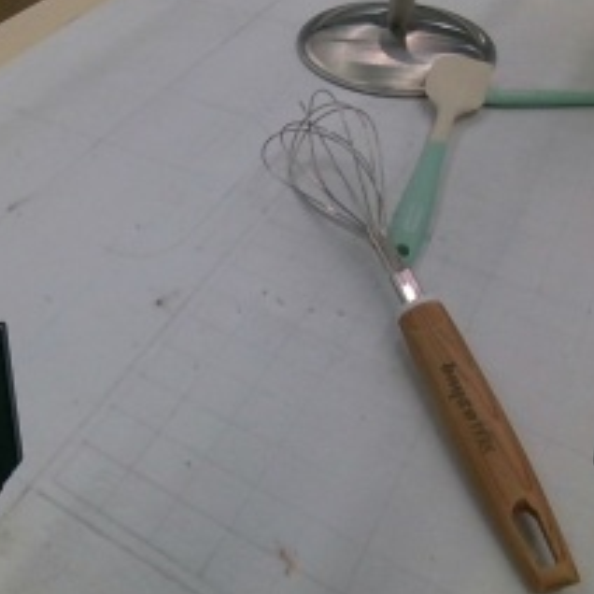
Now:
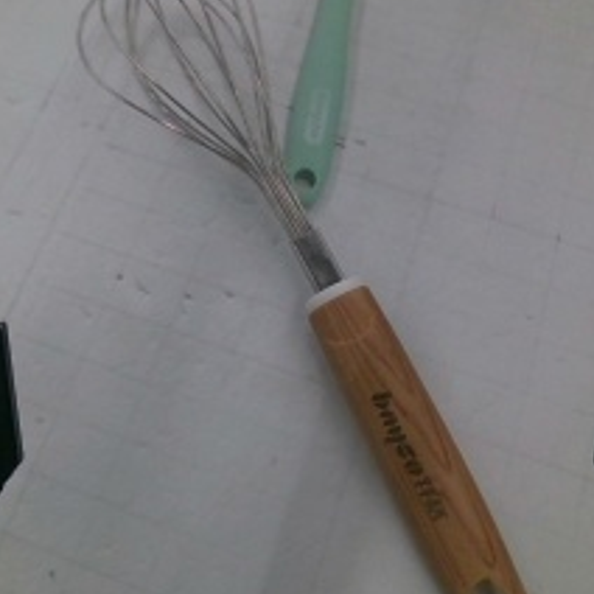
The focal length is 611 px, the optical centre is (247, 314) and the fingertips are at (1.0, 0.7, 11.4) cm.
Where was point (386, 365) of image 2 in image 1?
[453, 347]
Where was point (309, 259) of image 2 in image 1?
[400, 288]
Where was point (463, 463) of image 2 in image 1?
[509, 423]
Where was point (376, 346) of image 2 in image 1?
[447, 334]
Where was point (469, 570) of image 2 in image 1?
[510, 491]
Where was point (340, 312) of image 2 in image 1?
[421, 313]
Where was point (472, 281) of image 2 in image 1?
[521, 328]
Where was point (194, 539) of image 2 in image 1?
[297, 458]
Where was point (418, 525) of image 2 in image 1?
[472, 459]
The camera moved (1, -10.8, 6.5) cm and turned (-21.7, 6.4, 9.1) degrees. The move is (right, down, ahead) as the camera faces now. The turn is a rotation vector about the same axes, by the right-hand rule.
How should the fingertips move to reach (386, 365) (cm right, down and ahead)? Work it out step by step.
Match in image 1: (453, 347)
Lens distortion: small
Corrected for the turn = (453, 347) rotated by (21.7, -6.4, -9.1) degrees = (373, 82)
Shift in y = 82 - 365 = -283 px
Pixels from centre = 82 - 314 = -232 px
Depth = (focal length · move down - pixels from centre · move ahead) / shift = (611 · (-10.8) - (-232) · 6.5) / (-283) = (-6598.8 - (-1508)) / (-283) = -5090.8 / (-283) = 18.0 cm
Right of the camera = (x - centre x) · depth / focal length = (386 - 247) · 18.0 / 611 = 4.1 cm
Down from the camera = (y - centre y) · depth / focal length = (365 - 314) · 18.0 / 611 = 1.5 cm
From the fingertips = (right, down, depth) - fingertips = (4.1, 1.5, 18.0) - (1.0, 0.7, 11.4) = (3.1, 0.8, 6.6) cm
Is that point where the fingertips would close? no
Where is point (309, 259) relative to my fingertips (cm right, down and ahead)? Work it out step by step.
Match in image 1: (400, 288)
Lens distortion: small
Corrected for the turn = (400, 288) rotated by (21.7, -6.4, -9.1) degrees = (314, 23)
Shift in y = 23 - 259 = -236 px
Pixels from centre = 23 - 314 = -291 px
Depth = (focal length · move down - pixels from centre · move ahead) / shift = (611 · (-10.8) - (-291) · 6.5) / (-236) = (-6598.8 - (-1891.5)) / (-236) = -4707.3 / (-236) = 19.9 cm
Right of the camera = (x - centre x) · depth / focal length = (309 - 247) · 19.9 / 611 = 2.0 cm
Down from the camera = (y - centre y) · depth / focal length = (259 - 314) · 19.9 / 611 = -1.8 cm
From the fingertips = (right, down, depth) - fingertips = (2.0, -1.8, 19.9) - (1.0, 0.7, 11.4) = (1.0, -2.5, 8.5) cm
Is that point where the fingertips would close? no
